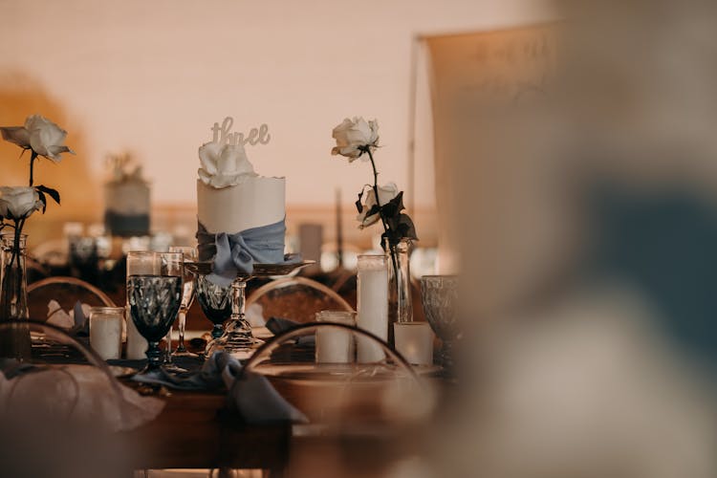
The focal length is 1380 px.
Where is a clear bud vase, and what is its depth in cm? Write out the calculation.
Position in the image: (399, 286)
Edges: (392, 345), (402, 239)
Size in the image = √((402 - 392)² + (345 - 239)²) = 106 px
Physical size ≈ 18.6 cm
Depth = focal length · physical size / size in the image = 1380 · 18.6 / 106 = 242.2 cm
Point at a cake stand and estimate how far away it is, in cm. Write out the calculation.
Position in the image: (238, 319)
Edges: (223, 350), (258, 264)
Size in the image = √((258 - 223)² + (350 - 264)²) = 93 px
Physical size ≈ 17.1 cm
Depth = focal length · physical size / size in the image = 1380 · 17.1 / 93 = 253.7 cm
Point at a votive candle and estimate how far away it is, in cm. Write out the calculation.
Position in the image: (372, 305)
Edges: (370, 361), (374, 254)
Size in the image = √((374 - 370)² + (361 - 254)²) = 107 px
Physical size ≈ 18.5 cm
Depth = focal length · physical size / size in the image = 1380 · 18.5 / 107 = 238.6 cm
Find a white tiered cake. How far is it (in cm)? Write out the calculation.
Position in the image: (235, 193)
Edges: (199, 148), (282, 259)
Size in the image = √((282 - 199)² + (259 - 148)²) = 139 px
Physical size ≈ 25.6 cm
Depth = focal length · physical size / size in the image = 1380 · 25.6 / 139 = 254.2 cm
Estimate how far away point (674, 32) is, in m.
1.135
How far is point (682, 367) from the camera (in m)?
1.121
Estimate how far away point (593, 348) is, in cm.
114.1
